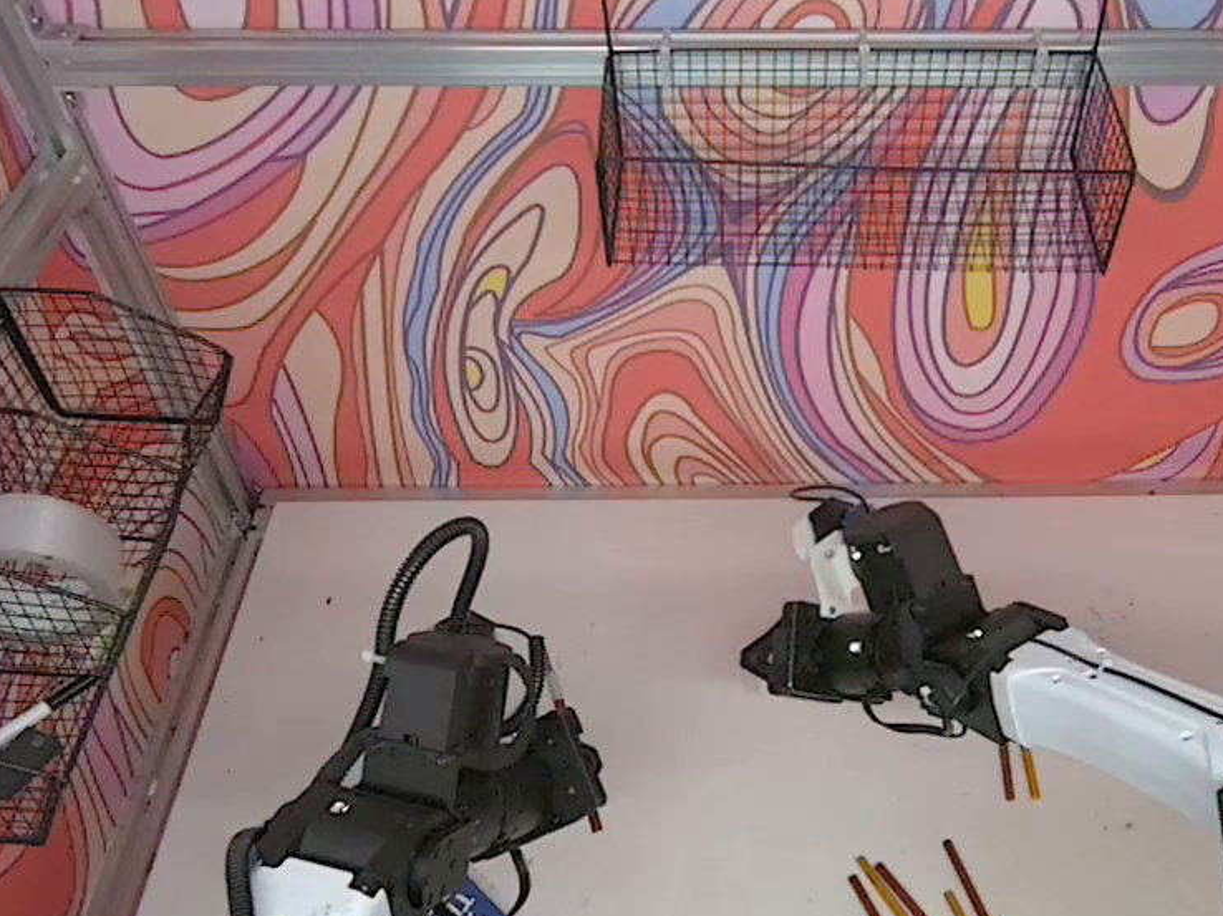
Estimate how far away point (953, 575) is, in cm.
77.2
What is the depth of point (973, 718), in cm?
73.0
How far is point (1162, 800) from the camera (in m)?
0.623
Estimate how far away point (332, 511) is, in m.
1.243
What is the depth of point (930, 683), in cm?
73.7
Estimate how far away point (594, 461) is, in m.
1.236
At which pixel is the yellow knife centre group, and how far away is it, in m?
(862, 863), 0.967 m
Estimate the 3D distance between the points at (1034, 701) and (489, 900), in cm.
47.6
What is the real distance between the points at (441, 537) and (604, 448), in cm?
60.9
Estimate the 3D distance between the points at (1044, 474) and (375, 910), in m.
0.895
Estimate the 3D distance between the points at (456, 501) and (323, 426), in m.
0.148
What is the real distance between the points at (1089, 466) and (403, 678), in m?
0.842
